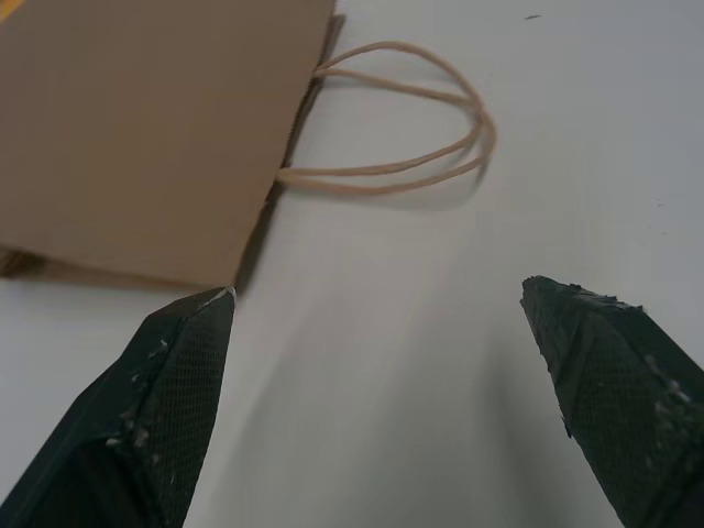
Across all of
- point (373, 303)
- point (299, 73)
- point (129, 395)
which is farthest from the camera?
point (299, 73)

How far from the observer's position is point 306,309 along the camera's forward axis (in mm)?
154

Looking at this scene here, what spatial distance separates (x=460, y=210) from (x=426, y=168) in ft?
0.087

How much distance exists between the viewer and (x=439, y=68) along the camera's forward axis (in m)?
0.206

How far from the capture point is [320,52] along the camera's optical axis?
0.735 ft

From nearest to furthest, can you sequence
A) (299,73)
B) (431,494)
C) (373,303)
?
(431,494) < (373,303) < (299,73)

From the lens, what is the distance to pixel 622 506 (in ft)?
0.227

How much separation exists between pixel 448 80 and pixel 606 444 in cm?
17.3

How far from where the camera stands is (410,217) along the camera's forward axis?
165mm

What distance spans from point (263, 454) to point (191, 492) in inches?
2.17

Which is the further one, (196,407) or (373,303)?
(373,303)

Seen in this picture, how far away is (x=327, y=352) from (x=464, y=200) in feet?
0.249

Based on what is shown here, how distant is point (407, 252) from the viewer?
0.156m

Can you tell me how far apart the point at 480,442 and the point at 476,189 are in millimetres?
92

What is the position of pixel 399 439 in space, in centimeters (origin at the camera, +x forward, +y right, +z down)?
(12.3, 1.3, 4.9)

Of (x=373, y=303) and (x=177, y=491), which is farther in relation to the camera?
(x=373, y=303)

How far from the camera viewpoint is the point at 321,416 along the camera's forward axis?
0.131 m

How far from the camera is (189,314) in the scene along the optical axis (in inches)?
3.02

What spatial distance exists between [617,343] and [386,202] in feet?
0.371

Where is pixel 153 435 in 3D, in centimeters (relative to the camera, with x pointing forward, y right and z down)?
(6.1, -2.8, 2.4)

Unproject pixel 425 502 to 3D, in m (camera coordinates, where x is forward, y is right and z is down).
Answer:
(0.112, 0.019, 0.062)

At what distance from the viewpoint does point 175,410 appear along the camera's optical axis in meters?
0.068

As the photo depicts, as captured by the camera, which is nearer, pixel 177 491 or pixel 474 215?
pixel 177 491
